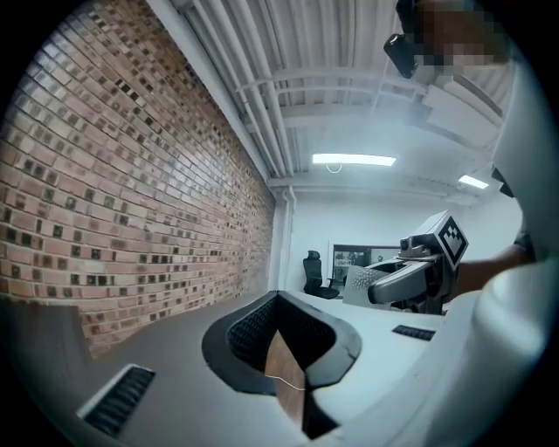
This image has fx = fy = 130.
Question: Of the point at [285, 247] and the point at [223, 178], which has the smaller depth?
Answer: the point at [223, 178]

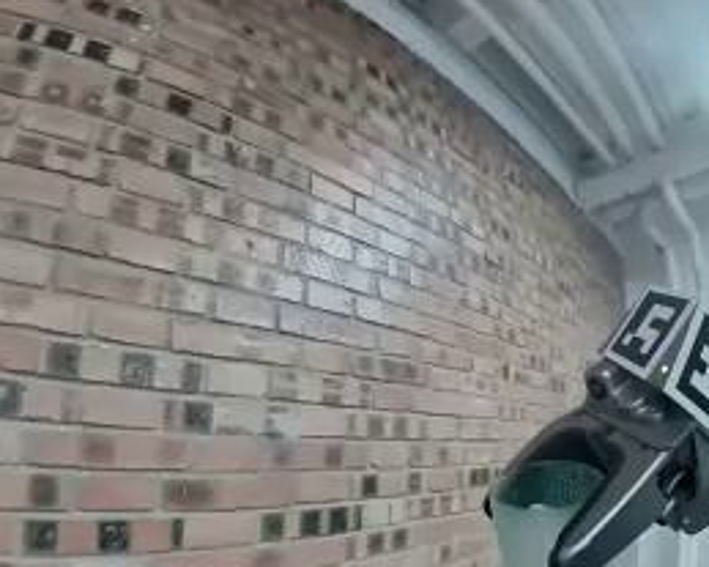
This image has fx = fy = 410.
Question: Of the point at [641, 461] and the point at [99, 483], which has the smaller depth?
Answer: the point at [641, 461]

